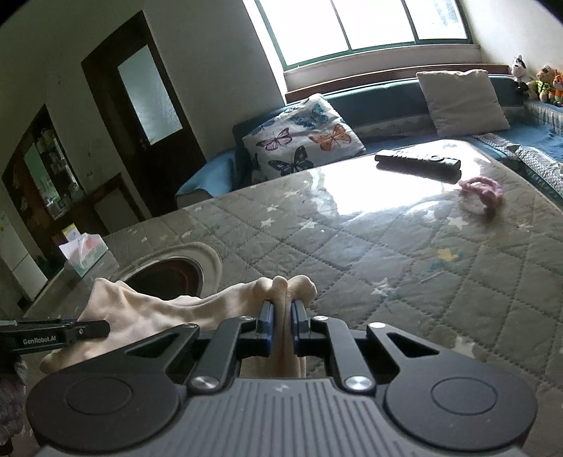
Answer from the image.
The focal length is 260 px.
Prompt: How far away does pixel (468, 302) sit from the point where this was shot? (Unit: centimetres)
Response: The camera is 17.6 centimetres from pixel (468, 302).

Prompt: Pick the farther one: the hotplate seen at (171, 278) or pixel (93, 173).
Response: Pixel (93, 173) sits farther back.

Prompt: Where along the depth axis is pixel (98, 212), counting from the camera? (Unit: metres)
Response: Somewhere near 2.525 metres.

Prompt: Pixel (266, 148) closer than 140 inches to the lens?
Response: Yes.

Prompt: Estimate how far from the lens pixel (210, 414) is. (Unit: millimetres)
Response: I'd say 44 millimetres.

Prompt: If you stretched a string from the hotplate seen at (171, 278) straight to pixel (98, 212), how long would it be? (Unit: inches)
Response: About 116.0 inches, straight-line.

